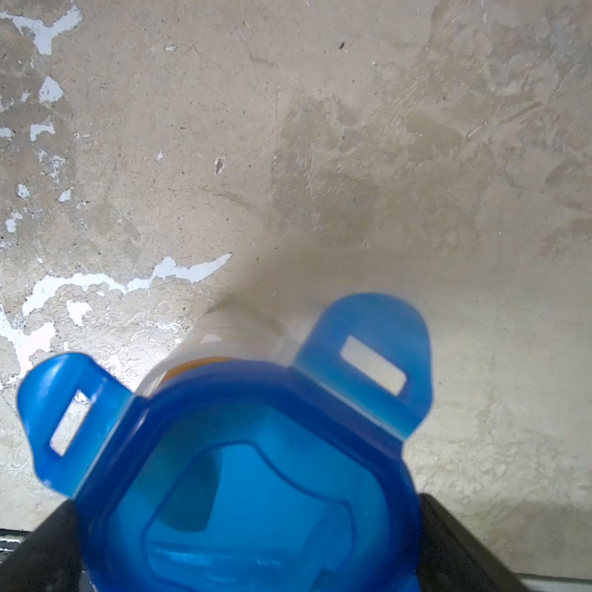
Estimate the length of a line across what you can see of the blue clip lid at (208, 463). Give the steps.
True span ≈ 9.0 cm
Edge pixels: (34, 464), (402, 462)
Apparent span = √((402 − 34)² + (464 − 462)²) = 368 px
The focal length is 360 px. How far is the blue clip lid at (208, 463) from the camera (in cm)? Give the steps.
Distance = focal length × true span ÷ apparent span = 360 × 9.0 ÷ 368 = 8.8 cm
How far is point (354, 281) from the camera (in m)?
0.240
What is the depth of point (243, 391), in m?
0.081
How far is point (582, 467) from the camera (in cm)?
26.1
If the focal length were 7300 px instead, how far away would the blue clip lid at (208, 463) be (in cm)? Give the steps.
Distance = focal length × true span ÷ apparent span = 7300 × 9.0 ÷ 368 = 178.5 cm
